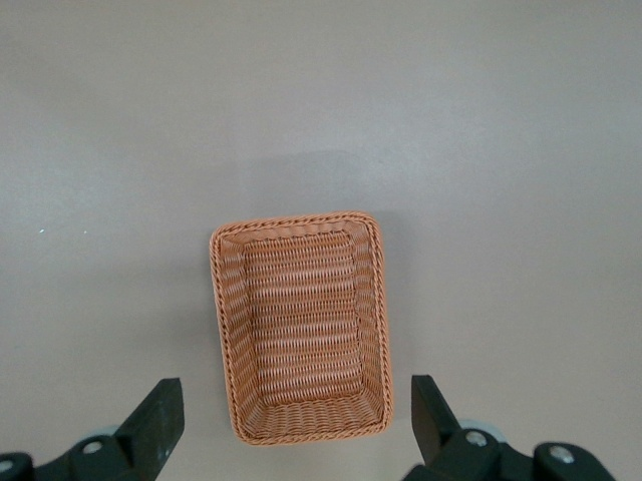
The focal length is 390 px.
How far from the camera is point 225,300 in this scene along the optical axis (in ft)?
1.859

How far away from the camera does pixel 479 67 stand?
0.579 m

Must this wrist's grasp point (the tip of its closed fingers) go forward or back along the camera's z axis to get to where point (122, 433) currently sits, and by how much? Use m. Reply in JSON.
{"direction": "back", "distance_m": 0.050}

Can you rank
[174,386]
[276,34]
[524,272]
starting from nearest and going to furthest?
[174,386]
[276,34]
[524,272]

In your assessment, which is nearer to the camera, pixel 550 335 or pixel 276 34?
pixel 276 34

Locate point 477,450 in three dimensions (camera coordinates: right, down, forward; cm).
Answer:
(4.0, 5.4, 9.9)

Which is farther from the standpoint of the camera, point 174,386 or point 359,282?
point 359,282

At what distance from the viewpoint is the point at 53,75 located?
0.582 m

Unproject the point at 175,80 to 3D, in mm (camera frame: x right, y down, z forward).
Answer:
(-224, -244, 583)

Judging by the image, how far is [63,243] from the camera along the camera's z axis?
2.000 feet

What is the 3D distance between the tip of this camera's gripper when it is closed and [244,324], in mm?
463

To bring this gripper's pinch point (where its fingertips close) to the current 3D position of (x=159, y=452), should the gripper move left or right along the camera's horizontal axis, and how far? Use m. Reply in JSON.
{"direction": "left", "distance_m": 0.043}

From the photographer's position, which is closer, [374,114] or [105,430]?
[374,114]

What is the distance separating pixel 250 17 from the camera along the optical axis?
57.2cm

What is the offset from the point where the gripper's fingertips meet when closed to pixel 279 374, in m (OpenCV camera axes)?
(-0.061, 0.155, 0.466)

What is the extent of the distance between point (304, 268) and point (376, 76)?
312mm

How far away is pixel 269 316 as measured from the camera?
2.035ft

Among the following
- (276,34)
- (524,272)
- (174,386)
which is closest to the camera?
(174,386)

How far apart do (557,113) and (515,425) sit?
0.507 m

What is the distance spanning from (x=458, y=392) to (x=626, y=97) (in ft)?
1.727

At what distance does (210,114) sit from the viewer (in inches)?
23.16

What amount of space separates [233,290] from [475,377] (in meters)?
0.417

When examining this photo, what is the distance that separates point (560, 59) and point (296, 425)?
68.6cm

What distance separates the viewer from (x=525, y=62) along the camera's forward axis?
579 millimetres

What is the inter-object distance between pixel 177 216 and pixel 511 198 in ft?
1.712

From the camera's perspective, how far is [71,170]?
598mm

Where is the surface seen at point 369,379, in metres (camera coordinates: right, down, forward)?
(0.074, 0.219, 0.616)
